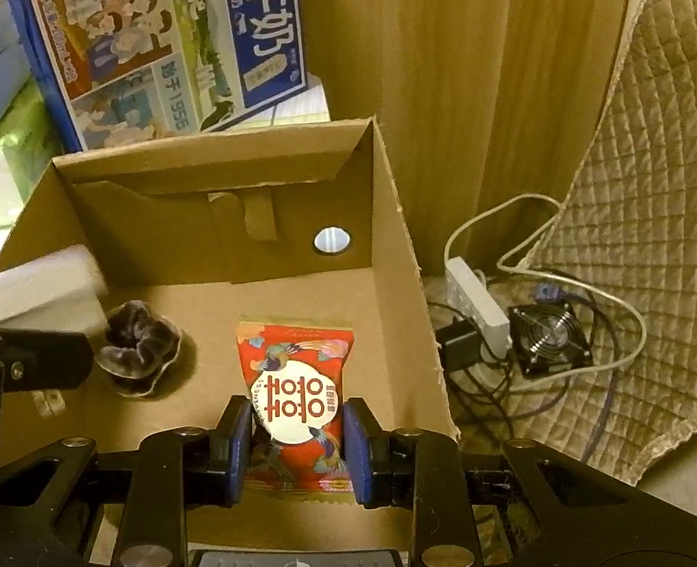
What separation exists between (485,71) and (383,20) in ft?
0.557

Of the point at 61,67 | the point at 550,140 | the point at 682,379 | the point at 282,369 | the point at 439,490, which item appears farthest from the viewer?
the point at 550,140

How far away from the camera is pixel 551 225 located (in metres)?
0.802

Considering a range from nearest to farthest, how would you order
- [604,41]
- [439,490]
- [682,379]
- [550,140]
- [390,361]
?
1. [439,490]
2. [390,361]
3. [682,379]
4. [604,41]
5. [550,140]

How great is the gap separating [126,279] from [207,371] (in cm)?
10.7

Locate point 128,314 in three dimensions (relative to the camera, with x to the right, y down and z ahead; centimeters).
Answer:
(-14.6, 2.1, 32.2)

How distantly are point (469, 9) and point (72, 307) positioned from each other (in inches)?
24.39

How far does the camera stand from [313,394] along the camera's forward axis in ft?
0.474

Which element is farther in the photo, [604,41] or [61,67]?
[604,41]

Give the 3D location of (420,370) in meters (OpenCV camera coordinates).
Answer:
(0.032, 0.038, 0.221)

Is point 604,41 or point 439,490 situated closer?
point 439,490

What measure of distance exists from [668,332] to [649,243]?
0.113m

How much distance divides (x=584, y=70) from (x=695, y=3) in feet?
0.848

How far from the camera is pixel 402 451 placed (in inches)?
4.04

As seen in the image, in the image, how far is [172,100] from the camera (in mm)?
465

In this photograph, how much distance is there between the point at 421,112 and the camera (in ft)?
2.290

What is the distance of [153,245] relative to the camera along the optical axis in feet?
1.146

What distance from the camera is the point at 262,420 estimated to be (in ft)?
0.449

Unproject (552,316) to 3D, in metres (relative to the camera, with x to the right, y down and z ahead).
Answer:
(0.311, 0.049, 0.739)

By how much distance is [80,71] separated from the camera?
378 millimetres

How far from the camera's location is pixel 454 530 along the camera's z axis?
6.5 centimetres

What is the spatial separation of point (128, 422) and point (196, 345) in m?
0.073
